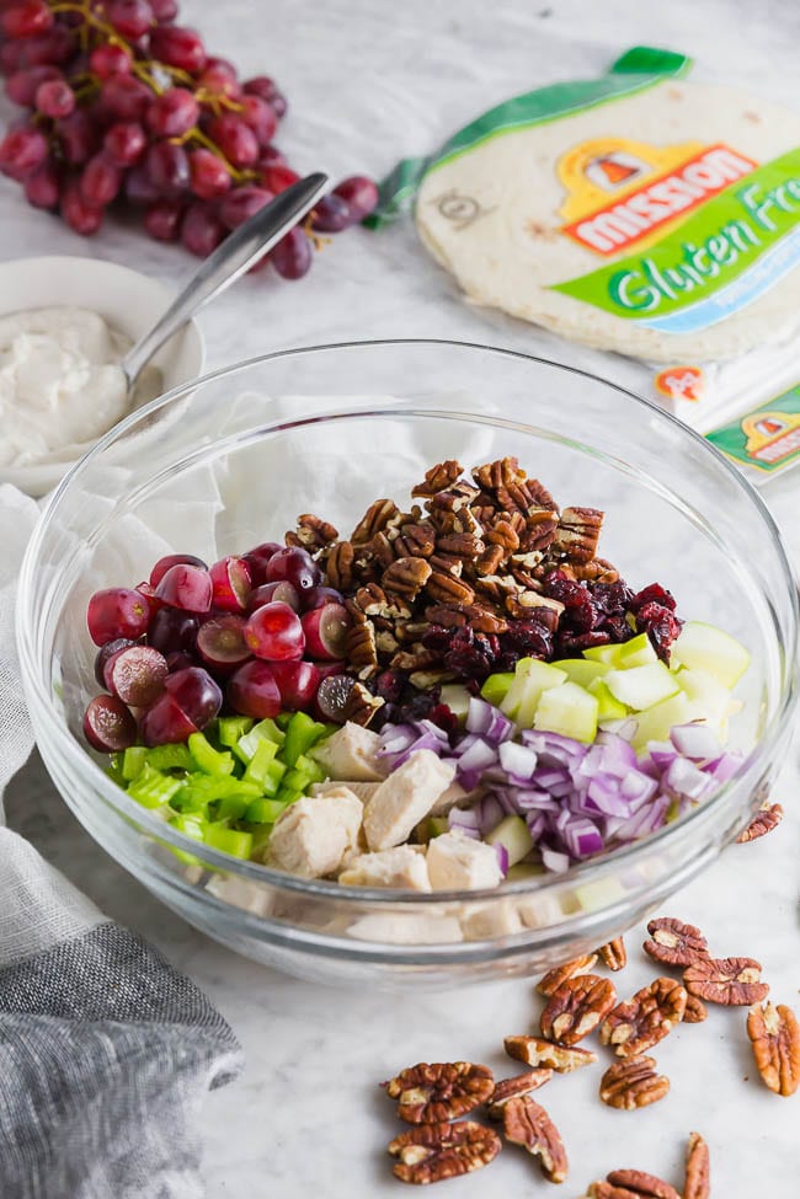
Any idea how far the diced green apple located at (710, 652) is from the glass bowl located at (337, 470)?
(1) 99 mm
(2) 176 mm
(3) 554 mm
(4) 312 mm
2
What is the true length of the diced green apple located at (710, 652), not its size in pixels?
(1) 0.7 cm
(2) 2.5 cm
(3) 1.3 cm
2
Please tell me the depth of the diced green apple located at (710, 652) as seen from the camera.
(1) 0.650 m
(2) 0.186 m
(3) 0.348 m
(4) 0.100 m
1
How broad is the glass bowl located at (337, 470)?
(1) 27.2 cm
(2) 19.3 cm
1
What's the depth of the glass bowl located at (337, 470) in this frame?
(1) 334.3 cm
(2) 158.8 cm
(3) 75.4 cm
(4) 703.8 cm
3
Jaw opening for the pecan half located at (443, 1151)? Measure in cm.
1.6 cm
